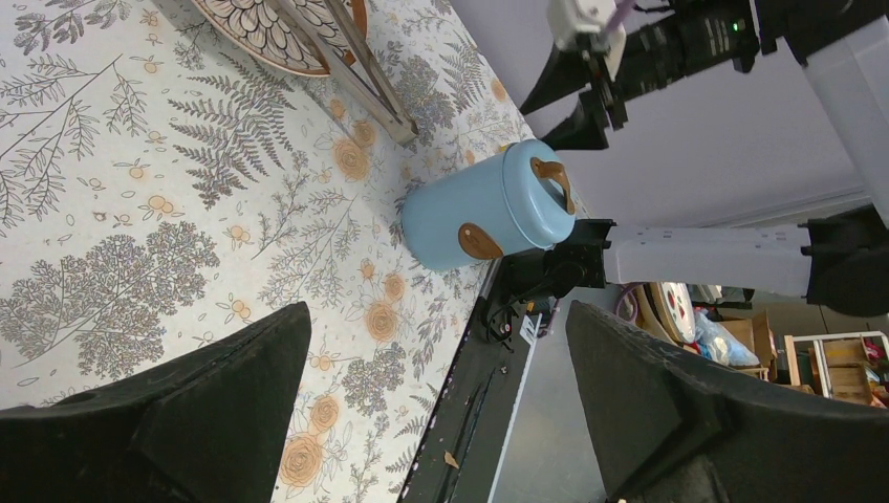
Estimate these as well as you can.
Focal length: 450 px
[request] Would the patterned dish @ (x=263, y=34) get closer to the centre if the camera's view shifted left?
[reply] yes
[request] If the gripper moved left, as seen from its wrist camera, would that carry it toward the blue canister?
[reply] no
